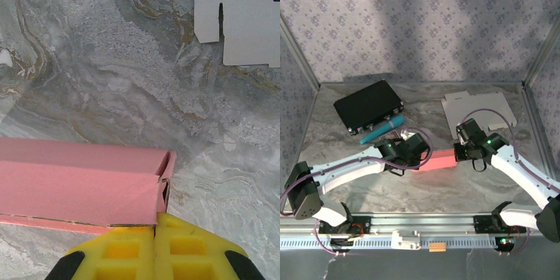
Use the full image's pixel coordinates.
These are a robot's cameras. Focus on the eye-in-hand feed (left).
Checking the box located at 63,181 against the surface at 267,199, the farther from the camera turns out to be the surface at 267,199.
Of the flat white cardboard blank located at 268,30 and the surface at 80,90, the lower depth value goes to the flat white cardboard blank located at 268,30.
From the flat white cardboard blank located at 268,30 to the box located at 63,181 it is 0.216 m.
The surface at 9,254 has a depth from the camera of 0.253 m.
